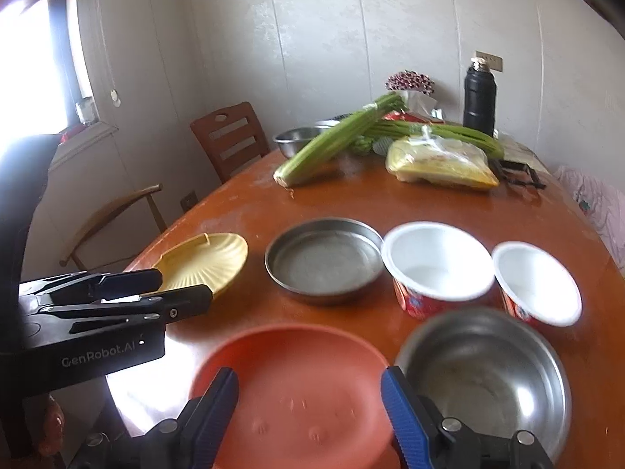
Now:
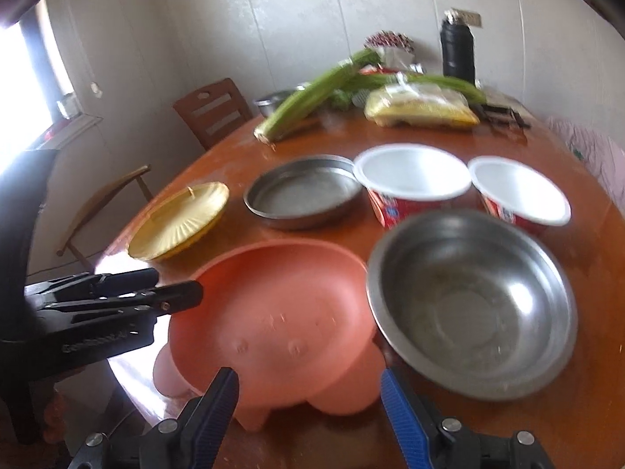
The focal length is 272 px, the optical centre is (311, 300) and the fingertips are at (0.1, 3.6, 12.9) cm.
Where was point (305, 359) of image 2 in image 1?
[324, 449]
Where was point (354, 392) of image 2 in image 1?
out of view
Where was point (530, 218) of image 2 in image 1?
[544, 320]
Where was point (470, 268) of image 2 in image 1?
[481, 363]
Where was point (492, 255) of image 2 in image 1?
[503, 352]
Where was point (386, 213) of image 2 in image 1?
[409, 301]
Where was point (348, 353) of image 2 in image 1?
[367, 450]
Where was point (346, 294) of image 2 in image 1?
[366, 389]
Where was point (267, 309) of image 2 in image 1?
[287, 393]
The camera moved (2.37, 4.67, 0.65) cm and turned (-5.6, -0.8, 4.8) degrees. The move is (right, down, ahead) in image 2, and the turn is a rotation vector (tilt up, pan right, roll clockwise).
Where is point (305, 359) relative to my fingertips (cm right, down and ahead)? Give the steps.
In image 1: (324, 449)
Lens distortion: too large to triangulate
Estimated depth: about 17.5 cm
Right of the camera = (x - centre x) * depth / focal length = (305 - 311) * 17.5 / 272 = -0.4 cm
Down from the camera = (y - centre y) * depth / focal length = (359 - 300) * 17.5 / 272 = 3.8 cm
Offset = (right, down, depth) - fingertips = (-0.4, 3.8, 17.5) - (0.1, 3.6, 12.9) = (-0.5, 0.2, 4.6) cm
Would the fingertips close on that exact spot? no
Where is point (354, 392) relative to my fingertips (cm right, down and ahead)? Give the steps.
In image 1: out of view, so can't triangulate
Estimated depth: about 13.5 cm
Right of the camera: about 2.2 cm
Down from the camera: about 4.8 cm
Offset = (right, down, depth) - fingertips = (2.2, 4.8, 13.5) - (0.1, 3.6, 12.9) = (2.1, 1.2, 0.6) cm
Would the fingertips close on that exact spot? maybe
